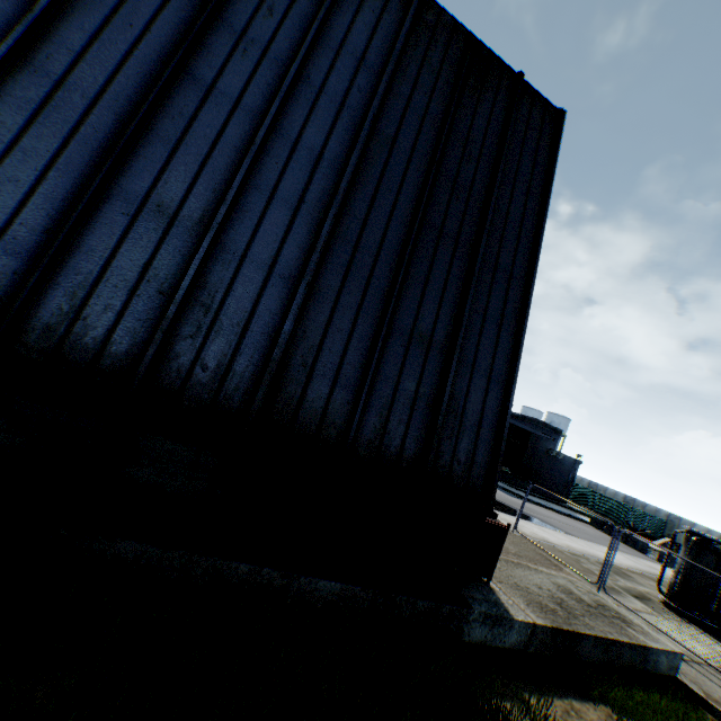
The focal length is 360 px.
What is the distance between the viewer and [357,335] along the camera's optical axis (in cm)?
581

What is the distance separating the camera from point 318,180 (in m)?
5.95

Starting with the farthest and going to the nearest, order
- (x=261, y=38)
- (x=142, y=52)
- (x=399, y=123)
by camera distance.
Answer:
(x=399, y=123), (x=261, y=38), (x=142, y=52)

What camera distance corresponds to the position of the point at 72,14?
190 inches

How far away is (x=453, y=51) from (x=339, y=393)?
7866 millimetres

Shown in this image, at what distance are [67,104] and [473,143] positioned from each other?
6.95m

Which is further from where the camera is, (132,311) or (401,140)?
(401,140)

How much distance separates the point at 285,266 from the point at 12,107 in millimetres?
3669

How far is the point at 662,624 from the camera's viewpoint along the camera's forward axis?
1086 centimetres

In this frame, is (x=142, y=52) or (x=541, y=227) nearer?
(x=142, y=52)

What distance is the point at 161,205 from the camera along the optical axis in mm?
4906

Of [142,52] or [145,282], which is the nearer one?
[145,282]

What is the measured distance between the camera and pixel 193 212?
5059 millimetres

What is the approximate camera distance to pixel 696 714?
6.59 metres

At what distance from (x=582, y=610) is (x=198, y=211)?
1073 centimetres

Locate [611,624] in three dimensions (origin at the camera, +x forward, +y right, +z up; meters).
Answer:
(7.66, 5.33, -5.61)

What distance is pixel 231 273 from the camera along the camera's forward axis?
16.9ft

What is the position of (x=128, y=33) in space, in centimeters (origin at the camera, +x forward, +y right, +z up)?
(507, -326, 461)

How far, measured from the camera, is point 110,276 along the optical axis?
179 inches

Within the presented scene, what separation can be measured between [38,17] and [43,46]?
12.9 inches

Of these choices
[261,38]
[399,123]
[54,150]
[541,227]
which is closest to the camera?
[54,150]

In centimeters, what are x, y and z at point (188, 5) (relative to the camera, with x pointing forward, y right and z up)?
(550, -262, 542)

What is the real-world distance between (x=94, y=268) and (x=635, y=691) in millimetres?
10809
